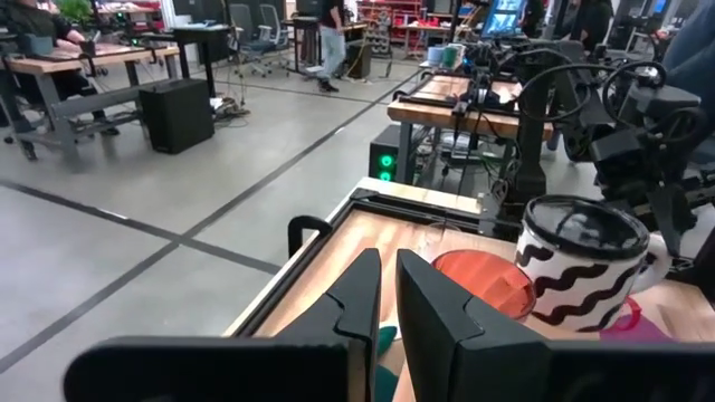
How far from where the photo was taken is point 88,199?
101.06 inches

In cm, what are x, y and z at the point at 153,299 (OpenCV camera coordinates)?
(-101.8, 47.3, 177.5)

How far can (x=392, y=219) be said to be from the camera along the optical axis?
34.10 inches

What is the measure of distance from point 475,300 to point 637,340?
687mm

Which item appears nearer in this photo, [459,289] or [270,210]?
[459,289]

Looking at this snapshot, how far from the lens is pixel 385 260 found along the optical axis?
73.0 centimetres

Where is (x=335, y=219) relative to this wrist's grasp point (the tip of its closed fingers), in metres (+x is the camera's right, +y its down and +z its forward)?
(-0.066, 0.016, 0.728)

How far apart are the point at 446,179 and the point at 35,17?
3340mm

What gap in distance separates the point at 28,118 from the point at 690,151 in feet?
14.24

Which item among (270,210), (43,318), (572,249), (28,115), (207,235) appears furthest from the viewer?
(28,115)

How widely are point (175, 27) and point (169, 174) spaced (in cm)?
165.1

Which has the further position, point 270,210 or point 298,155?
point 298,155

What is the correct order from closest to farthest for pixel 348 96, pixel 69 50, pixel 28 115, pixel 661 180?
pixel 661 180
pixel 69 50
pixel 28 115
pixel 348 96

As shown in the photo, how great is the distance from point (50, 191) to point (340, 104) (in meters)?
3.27

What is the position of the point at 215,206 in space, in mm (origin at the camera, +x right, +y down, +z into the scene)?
(-1023, 14, 2556)

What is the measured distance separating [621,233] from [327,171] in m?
2.86

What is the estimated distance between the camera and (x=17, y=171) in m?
2.89

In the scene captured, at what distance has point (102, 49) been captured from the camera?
9.563 feet

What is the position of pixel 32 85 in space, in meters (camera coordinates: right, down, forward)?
(-2.581, -0.937, 2.831)

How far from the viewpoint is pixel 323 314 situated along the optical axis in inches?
2.62

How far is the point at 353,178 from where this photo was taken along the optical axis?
3.00 meters

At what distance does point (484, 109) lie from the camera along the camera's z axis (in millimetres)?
1732

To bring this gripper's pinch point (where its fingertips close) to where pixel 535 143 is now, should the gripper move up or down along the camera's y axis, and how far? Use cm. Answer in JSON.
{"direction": "up", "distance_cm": 14.2}

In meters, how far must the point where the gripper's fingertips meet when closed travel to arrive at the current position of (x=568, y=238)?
0.26

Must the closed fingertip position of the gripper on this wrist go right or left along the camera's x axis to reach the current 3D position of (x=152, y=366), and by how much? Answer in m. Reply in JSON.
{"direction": "left", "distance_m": 0.030}

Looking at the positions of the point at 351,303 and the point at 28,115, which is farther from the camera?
the point at 28,115

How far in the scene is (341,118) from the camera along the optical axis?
171.33 inches
